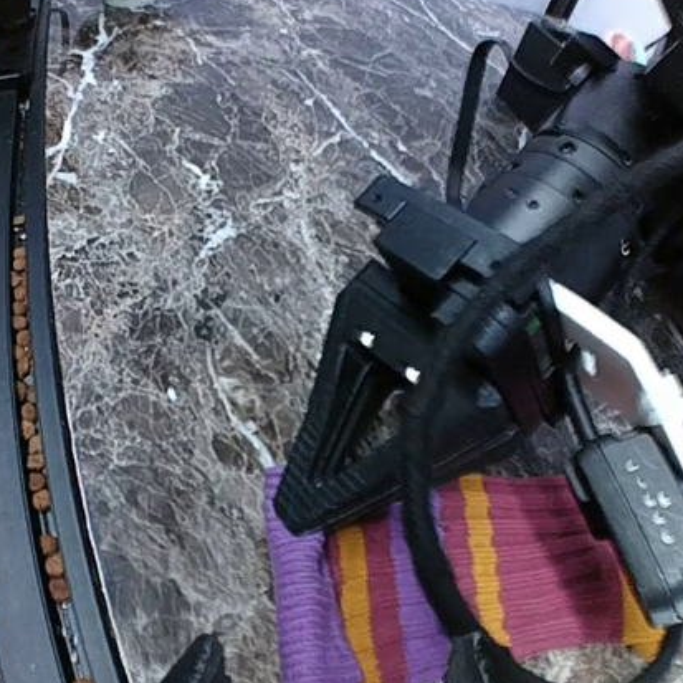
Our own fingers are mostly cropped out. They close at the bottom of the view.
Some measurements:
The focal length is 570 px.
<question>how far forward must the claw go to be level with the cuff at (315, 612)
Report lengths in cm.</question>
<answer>~5.1 cm</answer>
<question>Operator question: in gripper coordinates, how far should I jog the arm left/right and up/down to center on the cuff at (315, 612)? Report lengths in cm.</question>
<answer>0.8 cm left / 4.6 cm down</answer>
